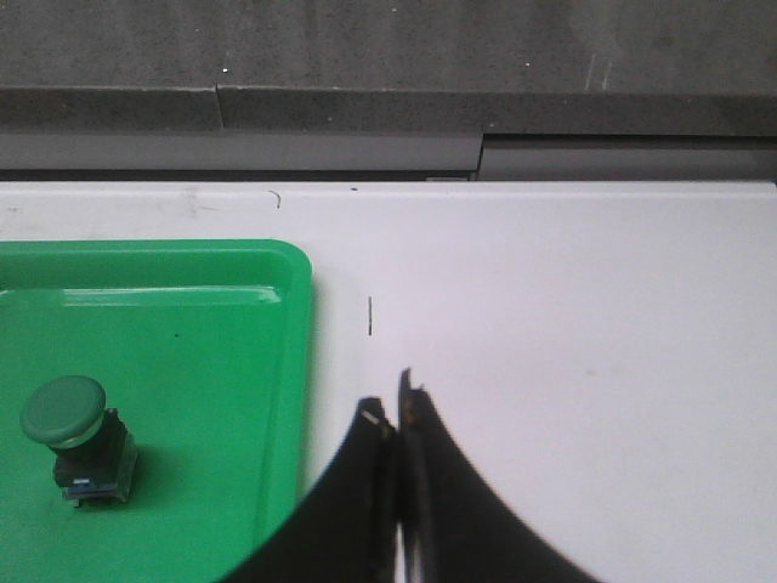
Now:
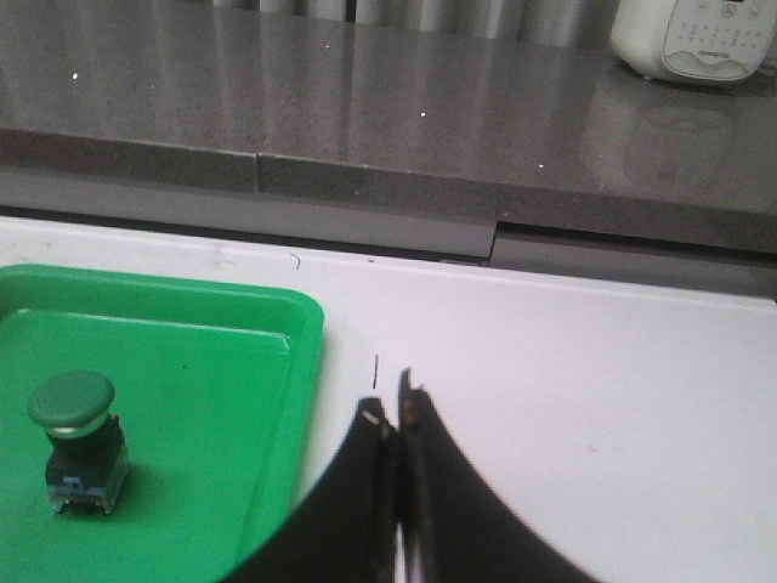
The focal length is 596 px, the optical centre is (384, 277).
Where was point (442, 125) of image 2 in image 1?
[416, 22]
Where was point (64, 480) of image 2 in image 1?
[75, 482]
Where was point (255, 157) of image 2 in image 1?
[215, 91]
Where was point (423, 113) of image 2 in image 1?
[394, 8]
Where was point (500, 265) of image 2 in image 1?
[490, 177]
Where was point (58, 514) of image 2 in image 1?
[77, 508]
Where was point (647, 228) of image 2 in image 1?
[643, 125]
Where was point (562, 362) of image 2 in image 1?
[559, 282]
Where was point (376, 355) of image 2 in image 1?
[369, 297]
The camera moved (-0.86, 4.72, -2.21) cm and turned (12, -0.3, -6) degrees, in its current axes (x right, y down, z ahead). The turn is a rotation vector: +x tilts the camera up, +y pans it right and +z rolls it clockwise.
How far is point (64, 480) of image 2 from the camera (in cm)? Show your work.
Match in image 1: (75, 482)
Lens distortion: small
With the camera's turn undone = (75, 482) rotated by (-12, 0.3, 6) degrees = (21, 595)
Shift in y = 595 - 480 = 115 px
Pixels from centre = 595 - 277 = 318 px
Depth = (focal length × move down - pixels from centre × move ahead) / shift = (596 × 4.72 - 318 × (-2.21)) / 115 = (2813.12 - (-702.78)) / 115 = 3515.9 / 115 = 30.6 cm
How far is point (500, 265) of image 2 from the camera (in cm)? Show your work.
Match in image 1: (490, 177)
Lens distortion: small
With the camera's turn undone = (490, 177) rotated by (-12, 0.3, 6) degrees = (495, 314)
Shift in y = 314 - 265 = 49 px
Pixels from centre = 314 - 277 = 37 px
Depth = (focal length × move down - pixels from centre × move ahead) / shift = (596 × 4.72 - 37 × (-2.21)) / 49 = (2813.12 - (-81.77)) / 49 = 2894.89 / 49 = 59.1 cm
